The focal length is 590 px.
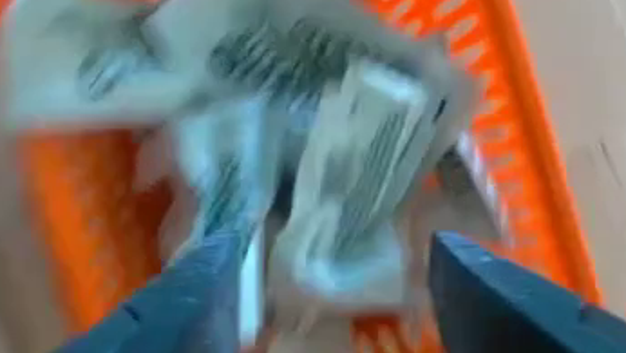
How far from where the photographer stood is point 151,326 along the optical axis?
69 mm

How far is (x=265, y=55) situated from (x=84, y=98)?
45 mm

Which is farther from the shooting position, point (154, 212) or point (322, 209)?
point (154, 212)

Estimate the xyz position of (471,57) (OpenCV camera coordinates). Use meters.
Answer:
(0.040, -0.031, 0.152)

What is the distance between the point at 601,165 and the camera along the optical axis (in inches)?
7.95

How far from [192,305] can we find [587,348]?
4.6 centimetres

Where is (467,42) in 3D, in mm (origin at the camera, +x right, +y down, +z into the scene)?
(40, -35, 152)

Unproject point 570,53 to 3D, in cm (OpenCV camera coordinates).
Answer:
(8.7, -4.2, 20.1)

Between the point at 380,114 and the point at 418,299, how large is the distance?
59 mm

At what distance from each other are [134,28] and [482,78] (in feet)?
0.278

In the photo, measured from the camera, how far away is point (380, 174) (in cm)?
14.1

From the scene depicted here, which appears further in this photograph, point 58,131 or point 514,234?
point 514,234

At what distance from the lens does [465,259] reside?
0.093m

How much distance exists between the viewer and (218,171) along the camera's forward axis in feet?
0.451

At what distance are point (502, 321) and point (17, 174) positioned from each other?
5.90 inches

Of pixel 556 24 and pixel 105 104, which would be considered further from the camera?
pixel 556 24

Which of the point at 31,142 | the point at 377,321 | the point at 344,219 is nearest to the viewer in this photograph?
the point at 31,142

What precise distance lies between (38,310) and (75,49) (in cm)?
9.1

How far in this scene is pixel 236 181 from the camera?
137mm

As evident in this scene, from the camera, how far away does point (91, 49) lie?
0.407 ft

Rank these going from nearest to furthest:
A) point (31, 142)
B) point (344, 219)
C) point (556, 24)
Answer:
point (31, 142) < point (344, 219) < point (556, 24)

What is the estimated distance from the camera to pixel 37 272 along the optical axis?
174 millimetres

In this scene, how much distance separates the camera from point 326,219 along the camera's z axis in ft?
0.456
